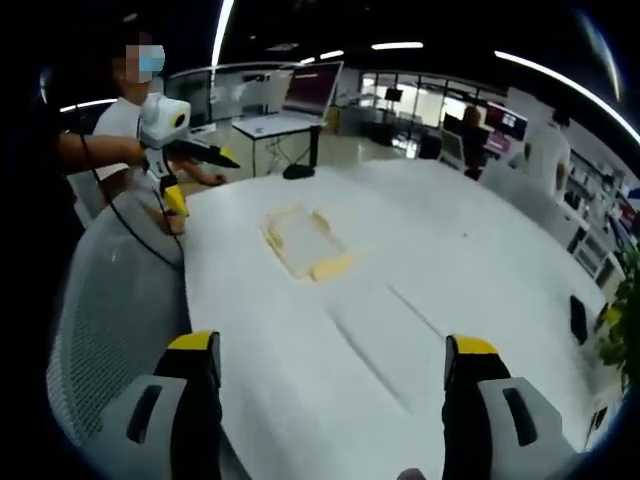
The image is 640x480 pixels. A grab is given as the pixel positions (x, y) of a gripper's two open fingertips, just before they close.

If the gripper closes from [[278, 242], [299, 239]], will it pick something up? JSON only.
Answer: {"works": false, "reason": "finger_hits_object"}

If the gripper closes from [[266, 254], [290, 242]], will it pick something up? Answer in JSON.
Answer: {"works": true}

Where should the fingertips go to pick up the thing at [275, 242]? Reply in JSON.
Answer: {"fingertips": [[260, 247], [285, 236]]}

